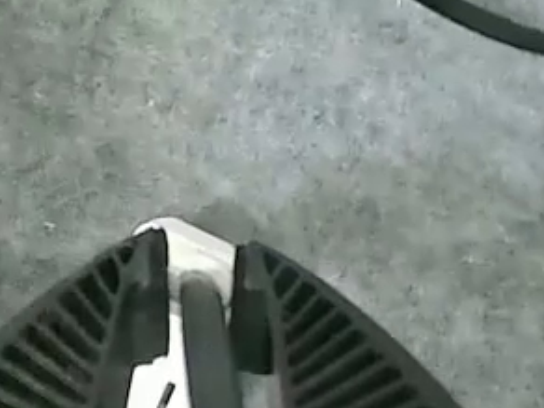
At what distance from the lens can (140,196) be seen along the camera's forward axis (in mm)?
201

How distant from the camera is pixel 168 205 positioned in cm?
20.0

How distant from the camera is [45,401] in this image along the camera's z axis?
0.10m

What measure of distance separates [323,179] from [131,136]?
48 millimetres

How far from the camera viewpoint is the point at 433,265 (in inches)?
7.66

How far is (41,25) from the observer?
20.7 centimetres

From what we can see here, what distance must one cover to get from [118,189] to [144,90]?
0.082 ft

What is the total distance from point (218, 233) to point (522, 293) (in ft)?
0.23

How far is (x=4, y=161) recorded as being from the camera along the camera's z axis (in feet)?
0.67

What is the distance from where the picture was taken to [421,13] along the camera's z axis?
200 mm

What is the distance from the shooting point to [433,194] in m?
0.20

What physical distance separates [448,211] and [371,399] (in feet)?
0.34

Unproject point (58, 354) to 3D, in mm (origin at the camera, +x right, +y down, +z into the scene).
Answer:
(-26, 18, 103)

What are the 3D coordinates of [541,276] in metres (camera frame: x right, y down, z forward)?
(0.061, 0.016, 0.193)

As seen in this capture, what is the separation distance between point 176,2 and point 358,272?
0.08 m

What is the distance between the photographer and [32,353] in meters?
0.10

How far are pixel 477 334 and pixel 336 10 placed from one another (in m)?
0.08

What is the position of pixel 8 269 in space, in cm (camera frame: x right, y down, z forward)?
(-6.3, 1.5, 20.1)
